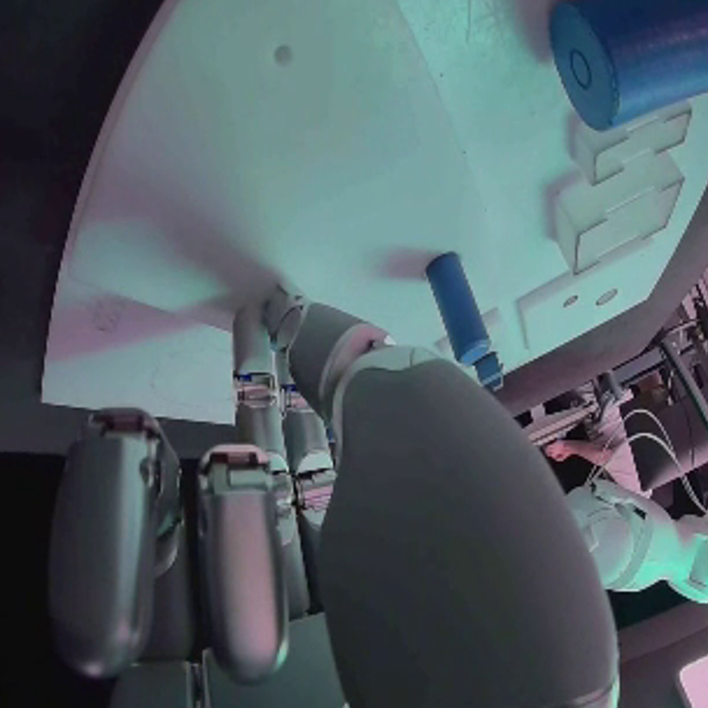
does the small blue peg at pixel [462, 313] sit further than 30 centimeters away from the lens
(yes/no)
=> No.
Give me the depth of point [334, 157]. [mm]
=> 96 millimeters from the camera.
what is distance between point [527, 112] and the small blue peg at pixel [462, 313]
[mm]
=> Close to 68 millimeters.
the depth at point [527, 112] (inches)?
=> 4 inches.
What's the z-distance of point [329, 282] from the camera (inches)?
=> Around 6 inches.
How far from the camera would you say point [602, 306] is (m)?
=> It's 0.24 meters away.
